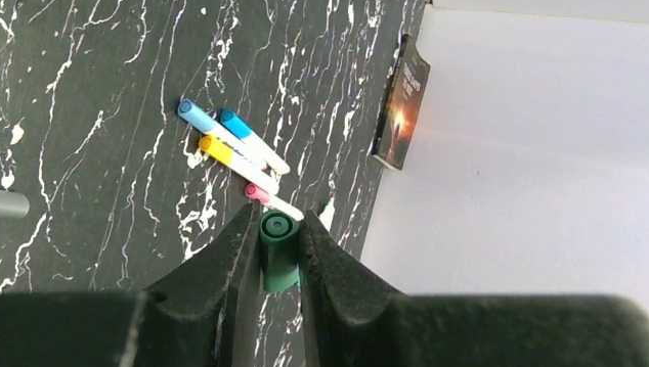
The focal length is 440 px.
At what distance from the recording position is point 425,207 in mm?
829

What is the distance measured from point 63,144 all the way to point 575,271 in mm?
764

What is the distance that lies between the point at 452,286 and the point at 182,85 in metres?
0.650

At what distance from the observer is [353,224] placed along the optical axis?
2.372ft

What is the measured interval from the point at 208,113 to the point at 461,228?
599 millimetres

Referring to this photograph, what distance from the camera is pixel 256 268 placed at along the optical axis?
0.115 meters

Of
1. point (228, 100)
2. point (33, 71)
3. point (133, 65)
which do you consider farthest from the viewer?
point (228, 100)

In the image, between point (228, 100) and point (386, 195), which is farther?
point (386, 195)

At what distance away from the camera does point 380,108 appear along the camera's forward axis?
0.703m

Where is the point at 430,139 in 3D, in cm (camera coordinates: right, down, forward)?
(19.5, -8.3, 84.1)

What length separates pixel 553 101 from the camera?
2.558 ft

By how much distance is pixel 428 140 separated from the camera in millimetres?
843

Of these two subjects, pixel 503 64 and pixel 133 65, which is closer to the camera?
pixel 133 65

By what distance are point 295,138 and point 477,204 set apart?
46.1cm

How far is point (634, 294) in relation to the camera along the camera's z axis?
2.341ft

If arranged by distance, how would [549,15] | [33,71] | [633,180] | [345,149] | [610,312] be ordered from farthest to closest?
[549,15] → [633,180] → [345,149] → [33,71] → [610,312]

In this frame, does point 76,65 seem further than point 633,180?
No

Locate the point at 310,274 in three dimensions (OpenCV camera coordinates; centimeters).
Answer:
(-0.3, 1.9, 9.4)

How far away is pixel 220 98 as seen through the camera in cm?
32.5

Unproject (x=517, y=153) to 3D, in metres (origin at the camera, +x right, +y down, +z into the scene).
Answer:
(0.330, -0.052, 0.789)

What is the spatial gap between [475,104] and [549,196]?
0.656 ft

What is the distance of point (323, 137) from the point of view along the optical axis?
0.525 metres

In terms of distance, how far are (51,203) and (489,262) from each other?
0.716 m
